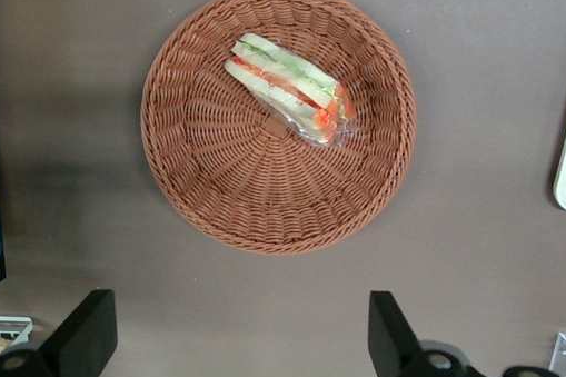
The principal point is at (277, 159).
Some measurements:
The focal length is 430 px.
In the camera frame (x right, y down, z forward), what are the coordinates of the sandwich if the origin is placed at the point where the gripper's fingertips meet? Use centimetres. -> (2.6, -11.5, 23.0)
